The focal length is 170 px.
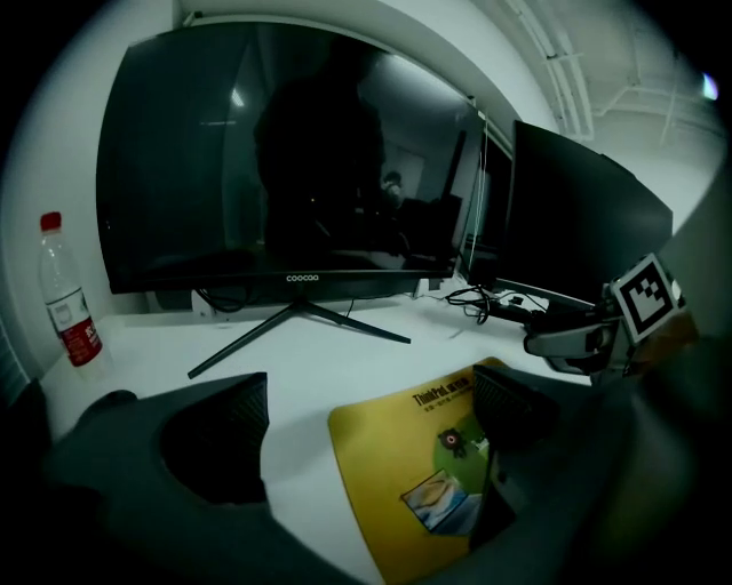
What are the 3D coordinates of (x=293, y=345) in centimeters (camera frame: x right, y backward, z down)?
(-11.8, -24.4, 8.3)

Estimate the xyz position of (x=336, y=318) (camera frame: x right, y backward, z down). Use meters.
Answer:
(-0.060, -0.299, 0.048)

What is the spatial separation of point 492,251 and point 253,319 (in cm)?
149.0

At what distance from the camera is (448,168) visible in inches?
9.52

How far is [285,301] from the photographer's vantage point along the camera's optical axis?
312mm

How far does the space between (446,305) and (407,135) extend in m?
0.406

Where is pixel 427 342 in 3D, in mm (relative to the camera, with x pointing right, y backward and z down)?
(101, -293, 92)

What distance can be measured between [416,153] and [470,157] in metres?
0.133

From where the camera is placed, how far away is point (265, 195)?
0.163 meters

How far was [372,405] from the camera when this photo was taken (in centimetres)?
16.9

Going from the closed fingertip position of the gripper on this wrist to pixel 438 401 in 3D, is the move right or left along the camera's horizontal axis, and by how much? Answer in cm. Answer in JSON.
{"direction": "right", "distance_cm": 7.3}

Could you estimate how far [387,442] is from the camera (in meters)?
0.130

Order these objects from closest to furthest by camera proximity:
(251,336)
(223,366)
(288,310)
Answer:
(223,366), (251,336), (288,310)

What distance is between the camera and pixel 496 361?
0.800 ft

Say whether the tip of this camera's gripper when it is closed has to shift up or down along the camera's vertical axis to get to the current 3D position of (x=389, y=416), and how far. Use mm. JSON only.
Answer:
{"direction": "down", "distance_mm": 79}

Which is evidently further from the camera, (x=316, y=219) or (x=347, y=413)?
(x=316, y=219)

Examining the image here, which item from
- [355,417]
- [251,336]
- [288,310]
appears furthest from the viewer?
[288,310]

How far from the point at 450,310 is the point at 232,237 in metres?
0.471

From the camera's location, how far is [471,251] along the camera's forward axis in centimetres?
105.4

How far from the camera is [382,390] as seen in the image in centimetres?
19.1

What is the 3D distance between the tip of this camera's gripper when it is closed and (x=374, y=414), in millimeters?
91

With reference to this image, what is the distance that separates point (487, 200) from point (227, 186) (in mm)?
1611

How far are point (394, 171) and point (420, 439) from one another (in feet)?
1.053

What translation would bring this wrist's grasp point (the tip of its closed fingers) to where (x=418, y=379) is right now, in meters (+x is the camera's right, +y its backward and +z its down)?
(0.055, -0.100, 0.065)

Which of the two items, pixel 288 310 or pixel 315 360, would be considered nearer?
pixel 315 360

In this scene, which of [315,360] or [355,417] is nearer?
[355,417]

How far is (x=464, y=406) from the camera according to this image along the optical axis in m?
0.169
